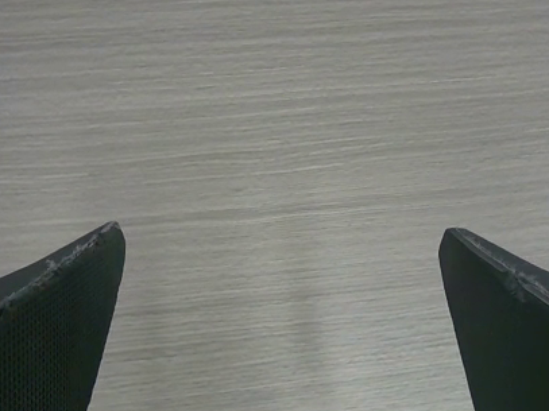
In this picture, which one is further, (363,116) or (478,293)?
(363,116)

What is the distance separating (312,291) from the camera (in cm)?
38.4

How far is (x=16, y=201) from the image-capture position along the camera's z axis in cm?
39.8

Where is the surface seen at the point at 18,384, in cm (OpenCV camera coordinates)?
(-4.4, 3.1, 9.5)

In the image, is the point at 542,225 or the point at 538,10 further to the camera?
the point at 538,10

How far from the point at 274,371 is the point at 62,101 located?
0.861 ft

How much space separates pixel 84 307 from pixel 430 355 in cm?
30.5

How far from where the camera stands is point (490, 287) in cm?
11.5

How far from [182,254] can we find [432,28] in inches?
11.18

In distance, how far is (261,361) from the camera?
37.1 centimetres

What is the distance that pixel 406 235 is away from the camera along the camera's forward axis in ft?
1.30

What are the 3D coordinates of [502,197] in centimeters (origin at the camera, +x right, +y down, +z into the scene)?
(17.9, -0.6, 40.7)

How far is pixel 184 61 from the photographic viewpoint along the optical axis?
0.43 metres

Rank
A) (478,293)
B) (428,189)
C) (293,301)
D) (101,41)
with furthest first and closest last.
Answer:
(101,41)
(428,189)
(293,301)
(478,293)

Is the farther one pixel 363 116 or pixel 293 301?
pixel 363 116

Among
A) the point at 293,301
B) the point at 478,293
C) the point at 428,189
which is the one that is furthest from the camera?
the point at 428,189

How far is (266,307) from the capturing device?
381 millimetres

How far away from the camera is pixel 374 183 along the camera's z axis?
1.337 ft

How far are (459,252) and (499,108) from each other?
33.7cm

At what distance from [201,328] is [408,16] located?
0.31m

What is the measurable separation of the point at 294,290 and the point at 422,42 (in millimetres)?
238

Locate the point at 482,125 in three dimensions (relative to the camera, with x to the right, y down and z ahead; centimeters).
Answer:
(17.0, -6.5, 42.3)

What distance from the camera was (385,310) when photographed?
0.38 meters
